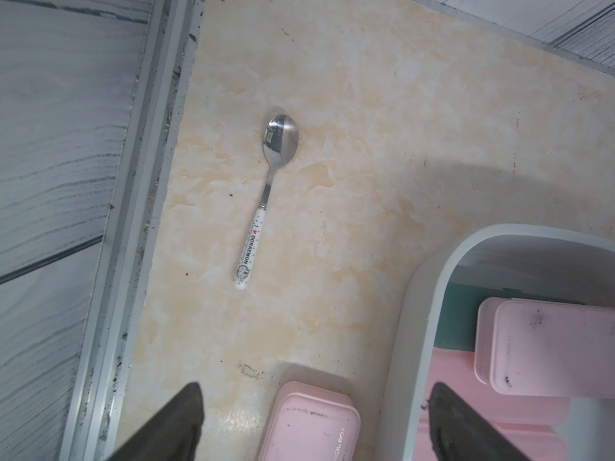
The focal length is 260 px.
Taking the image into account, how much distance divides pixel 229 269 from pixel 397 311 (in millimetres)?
195

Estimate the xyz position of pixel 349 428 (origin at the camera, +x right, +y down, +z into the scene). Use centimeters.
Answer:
(4.2, 18.8, 25.3)

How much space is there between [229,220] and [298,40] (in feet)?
0.685

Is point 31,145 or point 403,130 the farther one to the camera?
point 403,130

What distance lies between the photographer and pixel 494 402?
28.5 cm

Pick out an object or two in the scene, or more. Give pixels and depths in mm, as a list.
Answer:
- spoon [269, 191]: 284 mm

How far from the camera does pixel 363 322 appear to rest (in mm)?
290

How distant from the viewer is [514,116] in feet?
1.115

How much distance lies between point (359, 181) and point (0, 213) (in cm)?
31.0

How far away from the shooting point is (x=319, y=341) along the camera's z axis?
0.281 meters

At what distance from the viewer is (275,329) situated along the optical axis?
0.903 feet

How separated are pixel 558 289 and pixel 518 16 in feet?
1.087

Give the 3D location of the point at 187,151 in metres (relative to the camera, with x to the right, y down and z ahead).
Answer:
(-0.127, -0.077, 0.278)

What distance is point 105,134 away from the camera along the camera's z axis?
0.276 meters

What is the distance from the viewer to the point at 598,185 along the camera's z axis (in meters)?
0.351

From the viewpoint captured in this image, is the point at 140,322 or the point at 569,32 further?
the point at 569,32

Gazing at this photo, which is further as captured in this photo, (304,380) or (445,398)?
(304,380)

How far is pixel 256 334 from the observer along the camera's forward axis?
10.71 inches
